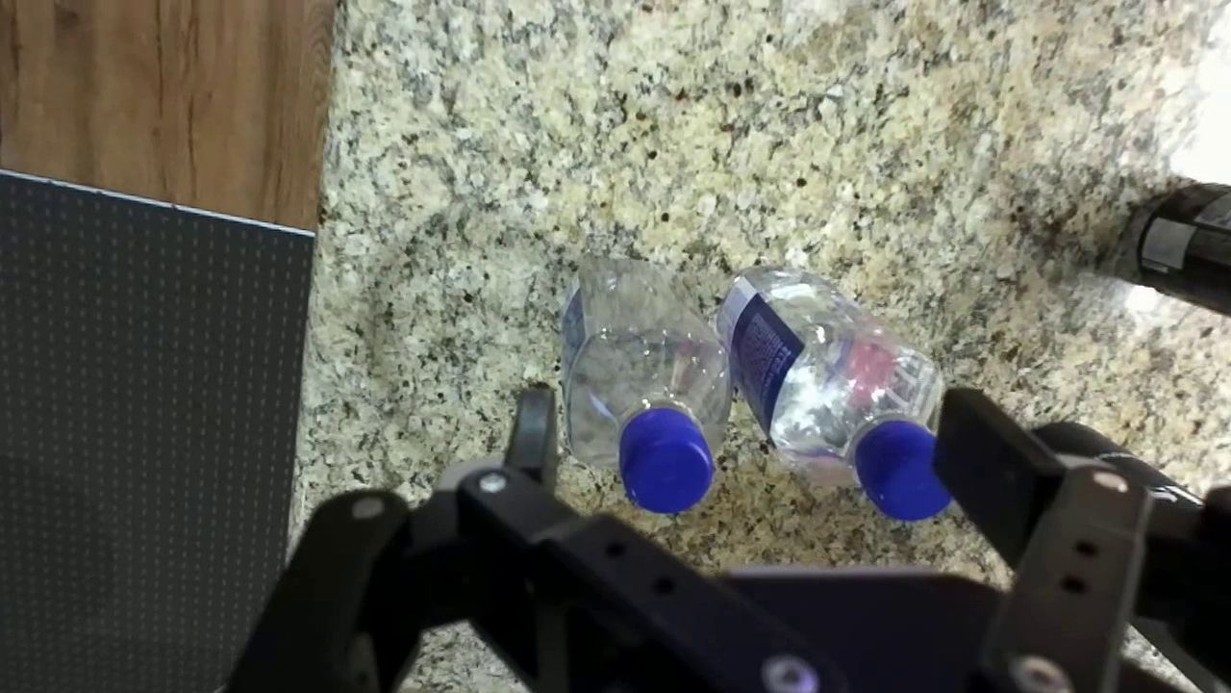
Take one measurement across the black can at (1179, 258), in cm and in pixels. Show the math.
True size ≈ 5.9 cm
Edge pixels: (1179, 190), (1179, 297)
Size in the image = 297 - 190 = 107 px
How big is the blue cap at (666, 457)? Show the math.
True size ≈ 3.4 cm
Edge pixels: (666, 408), (666, 513)
Size in the image = 513 - 408 = 105 px
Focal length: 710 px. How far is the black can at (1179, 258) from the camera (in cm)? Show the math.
Distance from the camera = focal length · true size / size in the image = 710 · 5.9 / 107 = 39.1 cm
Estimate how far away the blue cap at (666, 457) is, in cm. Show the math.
Distance from the camera = focal length · true size / size in the image = 710 · 3.4 / 105 = 23.0 cm
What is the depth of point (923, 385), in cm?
26.8
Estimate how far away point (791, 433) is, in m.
0.281
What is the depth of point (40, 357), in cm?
123.2
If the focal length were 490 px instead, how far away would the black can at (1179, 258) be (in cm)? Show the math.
Distance from the camera = focal length · true size / size in the image = 490 · 5.9 / 107 = 27.0 cm
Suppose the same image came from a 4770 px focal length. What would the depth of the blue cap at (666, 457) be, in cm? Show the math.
Distance from the camera = focal length · true size / size in the image = 4770 · 3.4 / 105 = 154.5 cm
